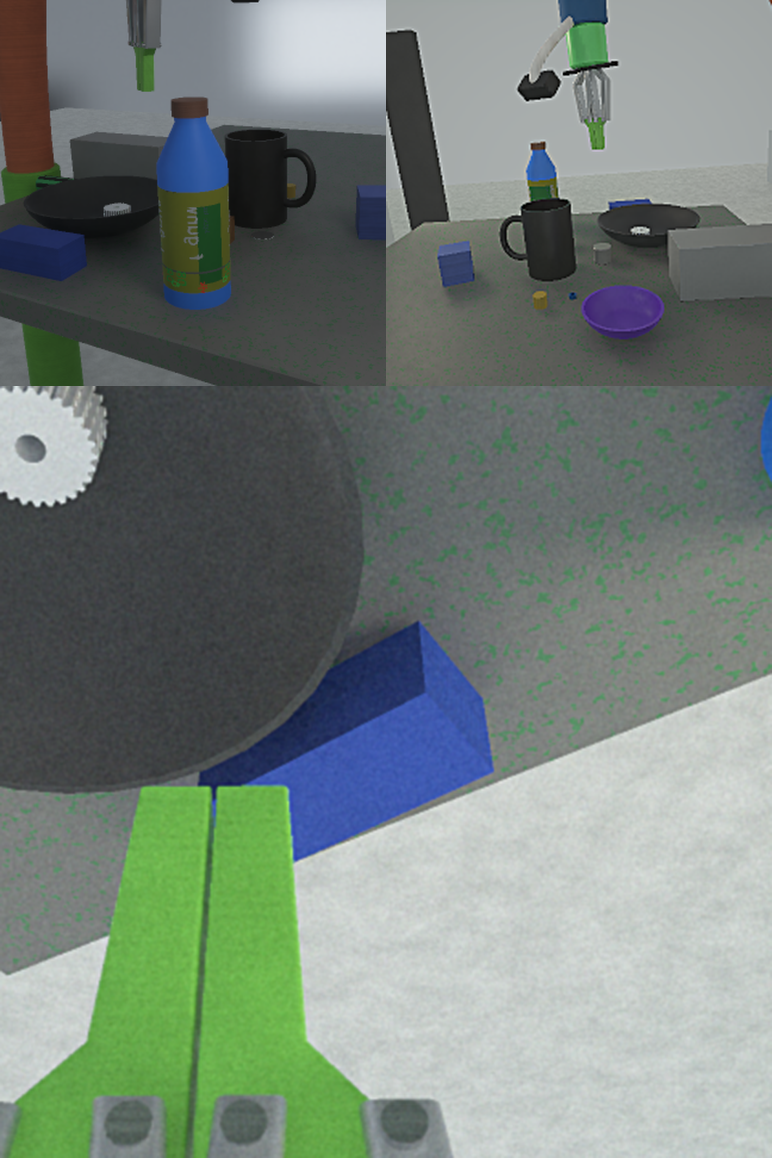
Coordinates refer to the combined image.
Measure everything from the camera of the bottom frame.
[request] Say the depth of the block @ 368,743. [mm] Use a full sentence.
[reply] Along the camera's viewing axis, the block @ 368,743 is 310 millimeters out.
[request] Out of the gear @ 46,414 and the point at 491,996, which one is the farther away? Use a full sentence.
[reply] Between the point at 491,996 and the gear @ 46,414, the one that lies farther from the camera is the point at 491,996.
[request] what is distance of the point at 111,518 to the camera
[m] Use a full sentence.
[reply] The point at 111,518 lies at roughly 0.284 meters from the camera.
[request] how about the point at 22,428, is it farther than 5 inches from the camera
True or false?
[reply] true
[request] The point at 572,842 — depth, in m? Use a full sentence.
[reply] Along the camera's viewing axis, the point at 572,842 is 1.531 meters out.
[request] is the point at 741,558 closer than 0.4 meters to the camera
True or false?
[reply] true
